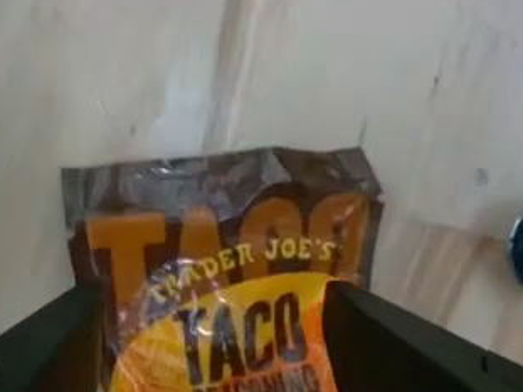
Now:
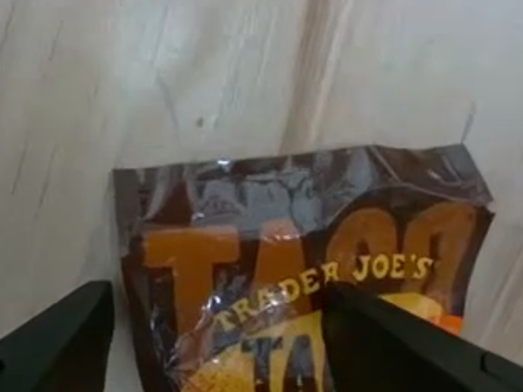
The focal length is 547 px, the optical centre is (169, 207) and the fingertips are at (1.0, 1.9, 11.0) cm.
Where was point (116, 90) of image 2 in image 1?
[63, 104]
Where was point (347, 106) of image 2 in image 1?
[257, 116]
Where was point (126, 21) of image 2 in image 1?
[70, 50]
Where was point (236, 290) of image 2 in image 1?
[164, 267]
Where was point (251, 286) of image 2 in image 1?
[176, 264]
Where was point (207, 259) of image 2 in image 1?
[139, 242]
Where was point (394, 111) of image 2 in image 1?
[297, 121]
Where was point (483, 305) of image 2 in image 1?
[390, 287]
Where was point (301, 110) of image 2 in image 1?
[218, 119]
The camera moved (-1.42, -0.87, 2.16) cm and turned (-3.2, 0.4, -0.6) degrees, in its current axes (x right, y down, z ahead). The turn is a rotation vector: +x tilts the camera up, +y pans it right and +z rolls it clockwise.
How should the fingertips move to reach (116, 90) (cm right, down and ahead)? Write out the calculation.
Same point in image 1: (63, 104)
Lens distortion: small
With the camera's turn undone = (63, 104) rotated by (3.2, -0.4, 0.6) degrees = (59, 71)
Parallax in x = 59 - 116 = -57 px
Pixels from centre = 59 - 169 = -110 px
Depth = (focal length * move right - pixels from centre * move ahead) / parallax = (547 * (-1.42) - (-110) * 2.16) / (-57) = (-776.74 - (-237.6)) / (-57) = -539.14 / (-57) = 9.5 cm
Right of the camera = (x - centre x) * depth / focal length = (116 - 169) * 9.5 / 547 = -0.9 cm
Down from the camera = (y - centre y) * depth / focal length = (90 - 207) * 9.5 / 547 = -2.0 cm
From the fingertips = (right, down, depth) - fingertips = (-0.9, -2.0, 9.5) - (1.0, 1.9, 11.0) = (-1.9, -3.9, -1.5) cm
Between the fingers? no
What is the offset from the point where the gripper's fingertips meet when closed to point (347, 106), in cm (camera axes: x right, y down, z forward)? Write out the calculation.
Same point in image 1: (257, 116)
Lens distortion: small
With the camera's turn undone = (257, 116) rotated by (3.2, -0.4, 0.6) degrees = (255, 85)
Parallax in x = 255 - 347 = -92 px
Pixels from centre = 255 - 169 = 86 px
Depth = (focal length * move right - pixels from centre * move ahead) / parallax = (547 * (-1.42) - 86 * 2.16) / (-92) = (-776.74 - 185.76) / (-92) = -962.5 / (-92) = 10.5 cm
Right of the camera = (x - centre x) * depth / focal length = (347 - 169) * 10.5 / 547 = 3.4 cm
Down from the camera = (y - centre y) * depth / focal length = (106 - 207) * 10.5 / 547 = -1.9 cm
From the fingertips = (right, down, depth) - fingertips = (3.4, -1.9, 10.5) - (1.0, 1.9, 11.0) = (2.4, -3.8, -0.5) cm
Between the fingers? no
